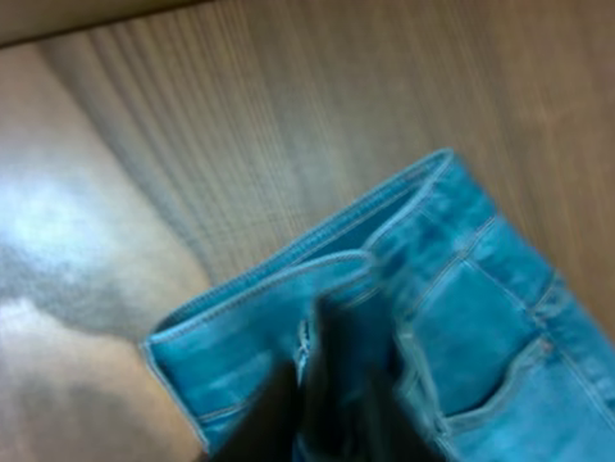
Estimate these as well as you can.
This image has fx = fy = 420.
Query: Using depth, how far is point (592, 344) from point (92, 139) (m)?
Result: Around 0.262m
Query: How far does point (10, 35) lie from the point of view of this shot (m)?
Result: Around 0.198m
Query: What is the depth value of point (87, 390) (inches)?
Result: Around 7.8in
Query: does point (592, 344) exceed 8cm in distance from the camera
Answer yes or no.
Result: Yes
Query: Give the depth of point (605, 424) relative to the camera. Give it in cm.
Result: Around 20.3cm
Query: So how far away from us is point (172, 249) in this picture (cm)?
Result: Around 20.1cm
